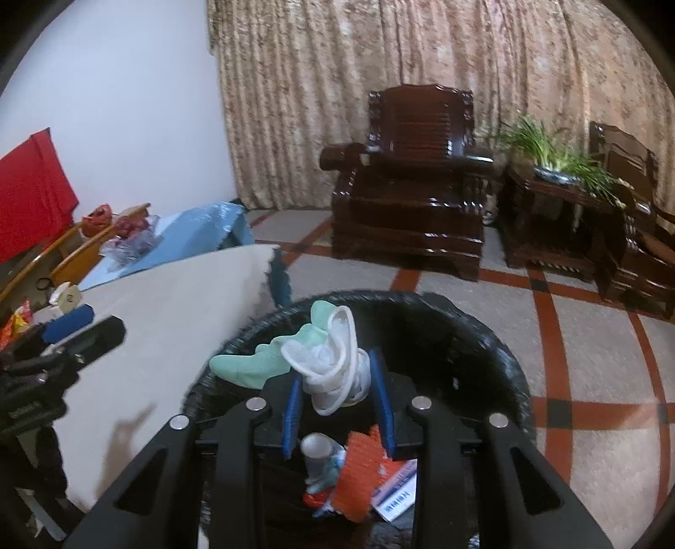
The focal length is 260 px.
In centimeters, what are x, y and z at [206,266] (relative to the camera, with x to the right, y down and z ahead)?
(-29.5, -5.0, 53.3)

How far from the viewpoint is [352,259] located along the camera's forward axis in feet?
4.80

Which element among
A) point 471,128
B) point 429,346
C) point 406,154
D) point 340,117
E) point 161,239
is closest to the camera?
point 429,346

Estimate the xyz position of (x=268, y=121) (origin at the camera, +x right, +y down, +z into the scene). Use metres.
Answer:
(-0.619, -1.501, 1.939)

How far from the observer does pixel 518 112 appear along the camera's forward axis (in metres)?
1.05

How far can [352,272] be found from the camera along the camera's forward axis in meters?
1.35

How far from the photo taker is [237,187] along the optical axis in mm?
2480

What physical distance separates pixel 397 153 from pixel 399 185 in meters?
0.31

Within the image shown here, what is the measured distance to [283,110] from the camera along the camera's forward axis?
1837mm

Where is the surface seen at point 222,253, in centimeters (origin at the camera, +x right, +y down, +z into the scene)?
(-27.6, -8.4, 57.7)

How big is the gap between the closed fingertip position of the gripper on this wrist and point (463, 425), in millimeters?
74

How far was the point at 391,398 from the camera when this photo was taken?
3.19 inches

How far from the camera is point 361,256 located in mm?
1462

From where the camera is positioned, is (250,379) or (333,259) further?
(333,259)

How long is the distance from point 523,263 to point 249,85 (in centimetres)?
260.8

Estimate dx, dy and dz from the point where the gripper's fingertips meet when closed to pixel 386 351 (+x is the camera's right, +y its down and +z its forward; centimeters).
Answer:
(6.3, 4.6, 20.3)

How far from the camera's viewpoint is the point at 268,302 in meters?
0.53

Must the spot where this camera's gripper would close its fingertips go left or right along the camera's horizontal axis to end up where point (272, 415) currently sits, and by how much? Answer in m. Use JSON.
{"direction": "left", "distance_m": 0.022}

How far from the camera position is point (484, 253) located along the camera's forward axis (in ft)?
4.43

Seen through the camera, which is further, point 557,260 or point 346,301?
point 557,260

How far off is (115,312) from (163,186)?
181.2 cm

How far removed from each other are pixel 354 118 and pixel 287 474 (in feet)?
6.94

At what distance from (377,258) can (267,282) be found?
3.196 feet

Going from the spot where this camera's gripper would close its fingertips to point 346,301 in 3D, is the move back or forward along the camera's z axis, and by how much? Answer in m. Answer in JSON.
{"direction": "forward", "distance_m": 0.197}

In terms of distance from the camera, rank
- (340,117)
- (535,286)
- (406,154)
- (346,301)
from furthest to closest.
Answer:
1. (340,117)
2. (406,154)
3. (535,286)
4. (346,301)

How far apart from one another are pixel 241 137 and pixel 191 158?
56.1cm

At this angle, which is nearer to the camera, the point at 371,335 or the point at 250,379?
the point at 250,379
